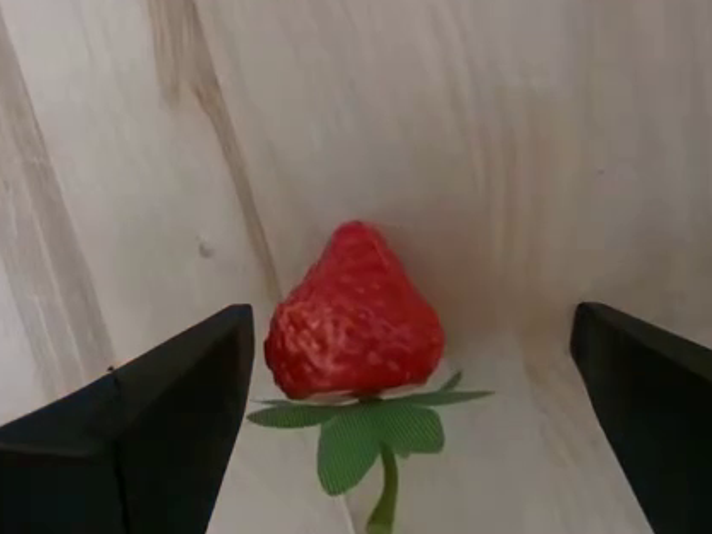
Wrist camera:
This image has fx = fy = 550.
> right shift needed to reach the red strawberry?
no
